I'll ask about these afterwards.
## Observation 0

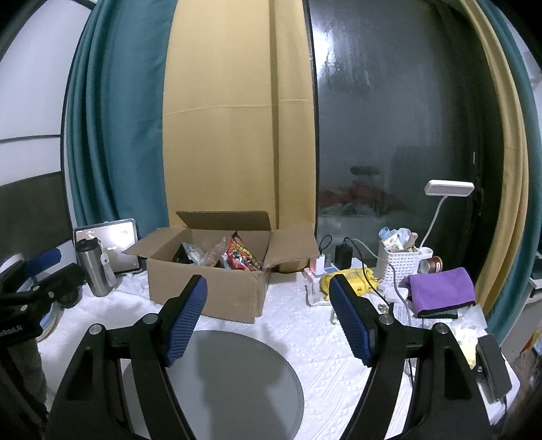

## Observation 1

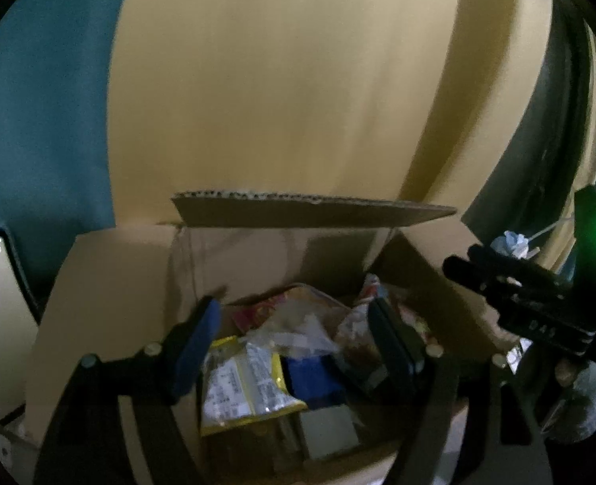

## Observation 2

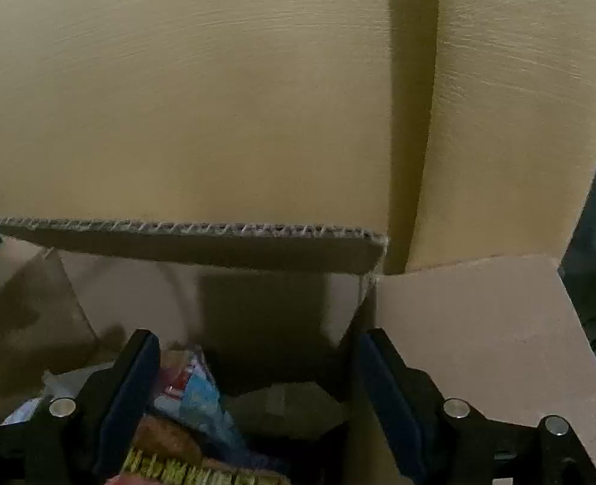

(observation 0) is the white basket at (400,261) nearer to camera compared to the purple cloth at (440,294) No.
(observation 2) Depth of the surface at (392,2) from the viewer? About 16.4cm from the camera.
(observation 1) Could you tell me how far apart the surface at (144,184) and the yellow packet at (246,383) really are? Just about 18.6cm.
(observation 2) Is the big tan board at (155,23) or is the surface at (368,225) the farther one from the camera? The surface at (368,225) lies farther out.
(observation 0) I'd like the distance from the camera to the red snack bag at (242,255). The camera is 45.7cm from the red snack bag at (242,255).
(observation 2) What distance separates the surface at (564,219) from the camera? Around 16.7cm.
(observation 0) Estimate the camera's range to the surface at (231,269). It's about 44.7cm away.
